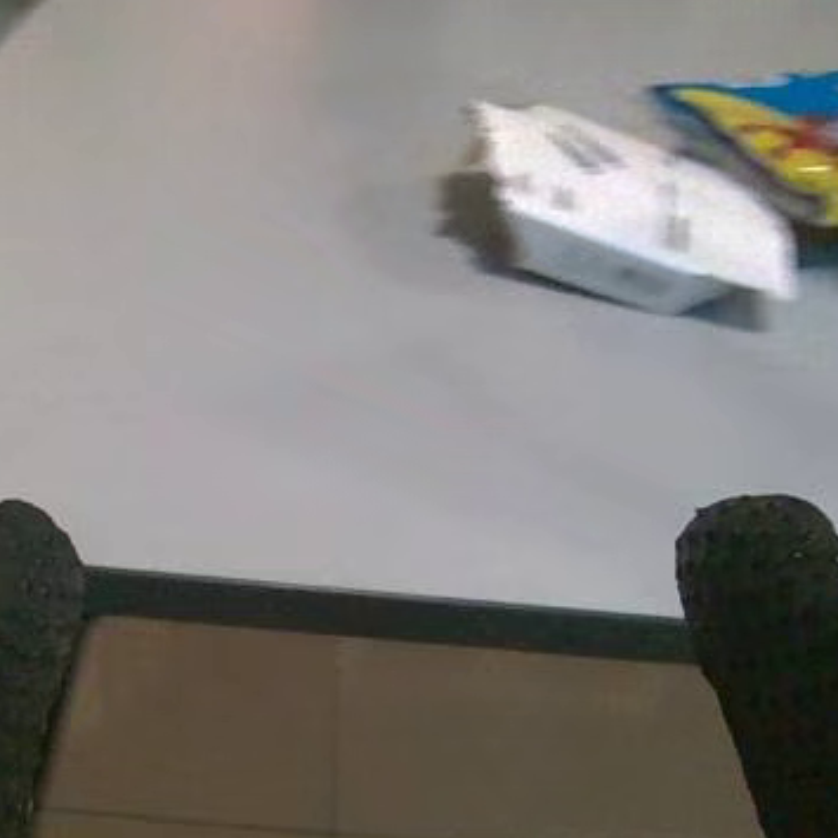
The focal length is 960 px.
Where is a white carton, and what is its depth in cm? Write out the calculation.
Position in the image: (619, 218)
Endpoints: (481, 166), (794, 280)
Apparent span = √((794 − 481)² + (280 − 166)²) = 333 px
Actual span ≈ 11.3 cm
Depth = focal length × actual span ÷ apparent span = 960 × 11.3 ÷ 333 = 32.6 cm
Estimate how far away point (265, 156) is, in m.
0.409
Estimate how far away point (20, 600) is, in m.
0.085
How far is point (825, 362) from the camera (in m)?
0.313
